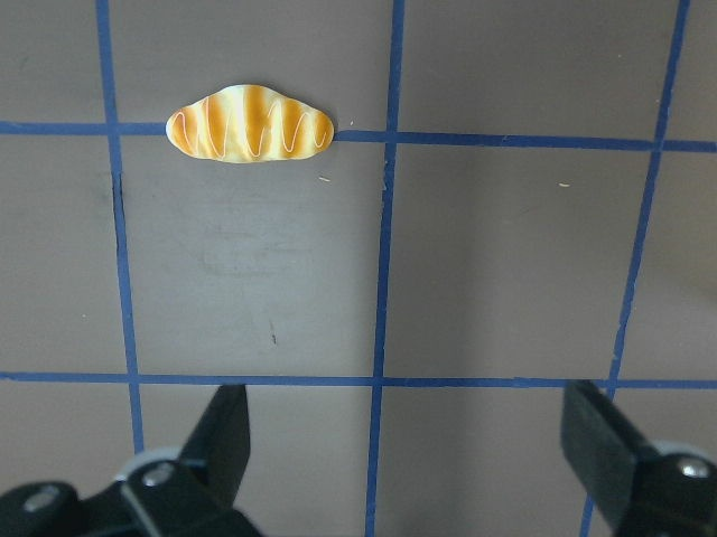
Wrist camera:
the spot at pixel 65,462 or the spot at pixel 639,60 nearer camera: The spot at pixel 639,60.
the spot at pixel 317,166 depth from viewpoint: 465 mm.
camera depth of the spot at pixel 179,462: 104 mm.
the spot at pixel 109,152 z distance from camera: 456 mm.
